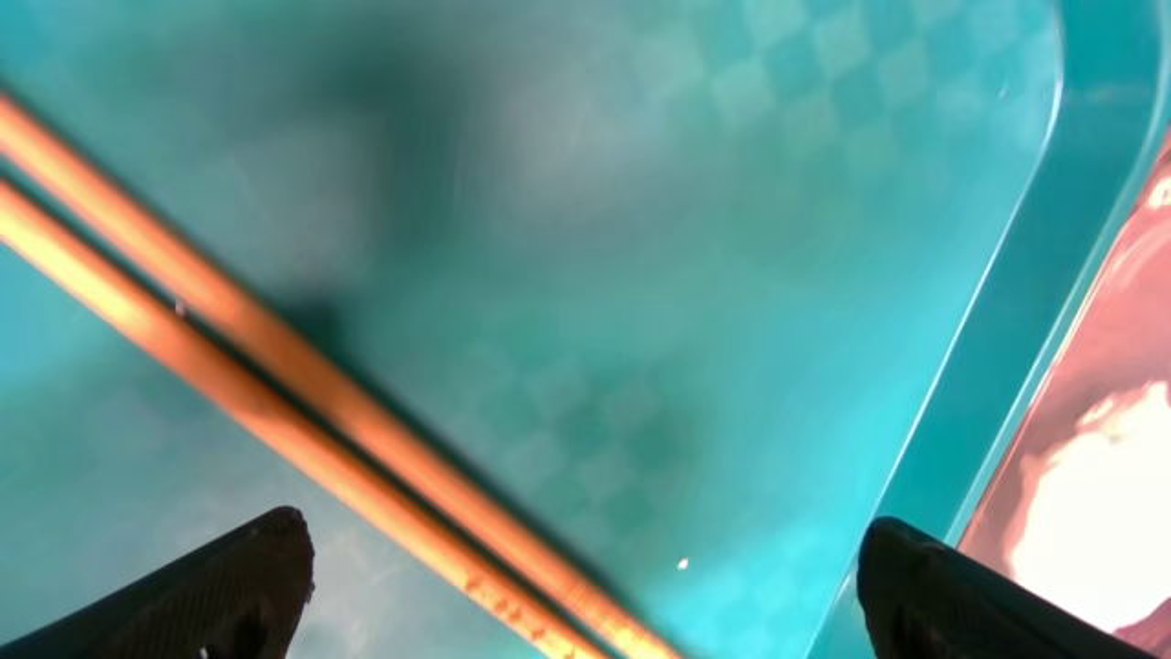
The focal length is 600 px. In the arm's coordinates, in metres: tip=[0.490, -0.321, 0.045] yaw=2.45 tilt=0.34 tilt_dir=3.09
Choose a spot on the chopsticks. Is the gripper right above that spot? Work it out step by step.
Chopsticks: pixel (258, 403)
Spot straight below the gripper: (531, 433)
Gap right in the image ≈ -0.055 m
Gap up in the image ≈ 0.012 m
Image right, in the arm's axes = (cos(yaw), sin(yaw)) = (cos(2.45), sin(2.45)) = (-0.770, 0.638)
Image up, in the arm's axes = (-sin(yaw), cos(yaw)) = (-0.638, -0.770)
Move = gap right × image right + gap up × image up = -0.055 × (-0.770, 0.638) + 0.012 × (-0.638, -0.770) = (0.035, -0.044) m
Target = tip + move = (0.490, -0.321) + (0.035, -0.044) = (0.525, -0.365) m
Distance to move = √(0.035² + (-0.044)²) = 0.056 m
Lined up (within 0.02 m)? 0.056 ≥ 0.02, so no
